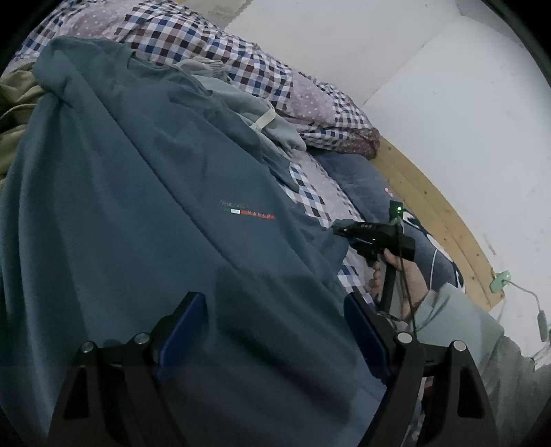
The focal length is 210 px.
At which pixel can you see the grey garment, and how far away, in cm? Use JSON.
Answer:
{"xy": [247, 110], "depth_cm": 43.7}

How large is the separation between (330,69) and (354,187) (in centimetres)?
84.0

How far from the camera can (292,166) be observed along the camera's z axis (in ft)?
1.79

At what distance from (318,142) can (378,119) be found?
0.72m

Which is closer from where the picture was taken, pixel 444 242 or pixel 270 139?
pixel 270 139

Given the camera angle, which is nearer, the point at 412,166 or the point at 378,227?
the point at 378,227

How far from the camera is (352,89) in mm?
1123

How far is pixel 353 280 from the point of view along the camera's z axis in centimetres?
38.1

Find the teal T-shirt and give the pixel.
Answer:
[144,192]

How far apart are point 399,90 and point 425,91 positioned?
20.4 centimetres

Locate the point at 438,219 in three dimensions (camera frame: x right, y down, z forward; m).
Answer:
(0.819, -0.093, 0.805)

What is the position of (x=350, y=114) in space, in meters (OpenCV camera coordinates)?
(0.362, -0.576, 0.811)

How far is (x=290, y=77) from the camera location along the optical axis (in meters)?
0.62

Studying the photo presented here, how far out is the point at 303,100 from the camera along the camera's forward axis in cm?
67.9

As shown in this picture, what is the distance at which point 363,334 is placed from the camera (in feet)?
0.28

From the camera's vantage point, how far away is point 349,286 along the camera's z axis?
1.153 feet

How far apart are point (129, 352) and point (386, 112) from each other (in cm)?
163.8

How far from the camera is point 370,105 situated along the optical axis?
1212 millimetres

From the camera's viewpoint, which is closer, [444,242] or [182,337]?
[182,337]
